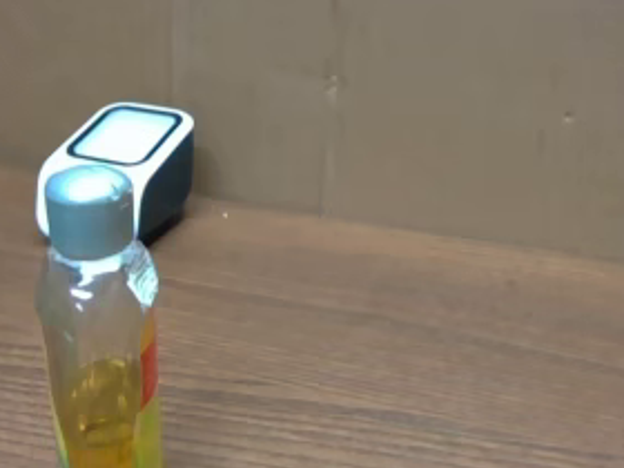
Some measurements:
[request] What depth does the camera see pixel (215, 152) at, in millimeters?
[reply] 670 millimeters
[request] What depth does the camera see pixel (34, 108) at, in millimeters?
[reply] 709 millimeters
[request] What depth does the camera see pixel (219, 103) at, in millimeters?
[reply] 650 millimeters
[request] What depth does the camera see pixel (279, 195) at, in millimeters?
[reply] 667 millimeters
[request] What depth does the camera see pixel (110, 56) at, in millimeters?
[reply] 665 millimeters
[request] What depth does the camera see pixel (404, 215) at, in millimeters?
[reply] 640 millimeters
